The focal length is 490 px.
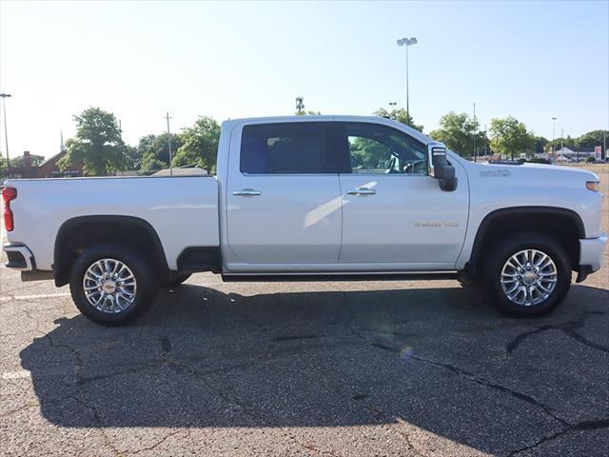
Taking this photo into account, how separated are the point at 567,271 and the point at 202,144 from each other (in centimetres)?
4725

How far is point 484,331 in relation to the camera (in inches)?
183

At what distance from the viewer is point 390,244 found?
4863mm

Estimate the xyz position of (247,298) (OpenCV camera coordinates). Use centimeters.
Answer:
(-69, 86, 604)

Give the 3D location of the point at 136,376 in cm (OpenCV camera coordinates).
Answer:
(-131, 116, 386)

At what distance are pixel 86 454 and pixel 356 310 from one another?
3.18m

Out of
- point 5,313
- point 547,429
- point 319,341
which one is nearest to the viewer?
point 547,429

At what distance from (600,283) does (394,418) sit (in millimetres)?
4571

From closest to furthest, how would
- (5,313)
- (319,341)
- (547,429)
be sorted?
1. (547,429)
2. (319,341)
3. (5,313)

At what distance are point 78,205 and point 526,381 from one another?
425 cm

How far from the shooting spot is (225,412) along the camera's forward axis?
129 inches

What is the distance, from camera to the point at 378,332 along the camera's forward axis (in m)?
4.70

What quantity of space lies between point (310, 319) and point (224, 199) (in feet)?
5.01

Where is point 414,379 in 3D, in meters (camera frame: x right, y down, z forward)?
(0.82, 1.12, 3.68)

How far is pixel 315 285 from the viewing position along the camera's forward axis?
662cm

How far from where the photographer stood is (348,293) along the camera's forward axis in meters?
6.16

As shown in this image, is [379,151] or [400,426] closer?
[400,426]

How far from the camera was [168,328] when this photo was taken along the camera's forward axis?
4.97 metres

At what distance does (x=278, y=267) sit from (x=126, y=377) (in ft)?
5.86

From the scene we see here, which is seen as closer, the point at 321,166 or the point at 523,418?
the point at 523,418

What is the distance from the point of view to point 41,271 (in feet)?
16.5

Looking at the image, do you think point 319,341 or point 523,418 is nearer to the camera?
point 523,418

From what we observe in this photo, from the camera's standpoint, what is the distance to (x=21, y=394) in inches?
142
